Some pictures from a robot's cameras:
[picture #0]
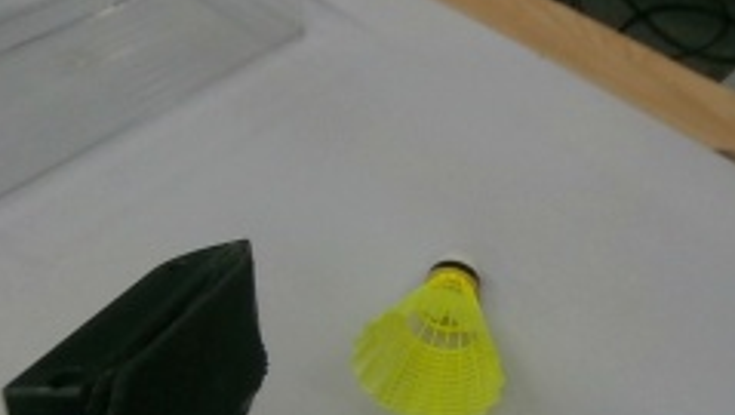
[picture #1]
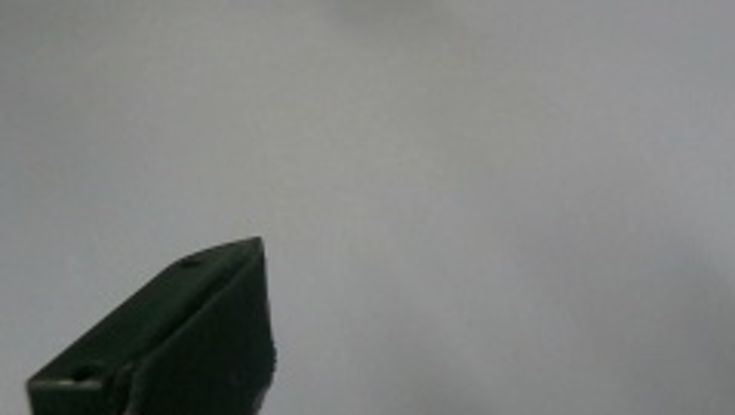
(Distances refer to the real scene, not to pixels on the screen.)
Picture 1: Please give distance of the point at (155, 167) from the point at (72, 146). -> The distance is about 36 mm.
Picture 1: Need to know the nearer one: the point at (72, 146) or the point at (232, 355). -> That would be the point at (232, 355).
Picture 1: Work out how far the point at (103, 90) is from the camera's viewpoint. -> Its depth is about 268 mm.
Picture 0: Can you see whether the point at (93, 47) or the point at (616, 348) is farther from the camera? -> Farther: the point at (93, 47)
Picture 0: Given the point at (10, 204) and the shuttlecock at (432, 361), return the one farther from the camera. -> It would be the point at (10, 204).
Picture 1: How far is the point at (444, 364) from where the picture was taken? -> About 172 mm from the camera.
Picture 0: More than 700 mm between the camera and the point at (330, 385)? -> no
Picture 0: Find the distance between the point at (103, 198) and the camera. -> About 380 mm.
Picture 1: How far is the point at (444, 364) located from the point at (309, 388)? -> Roughly 36 mm in a straight line.
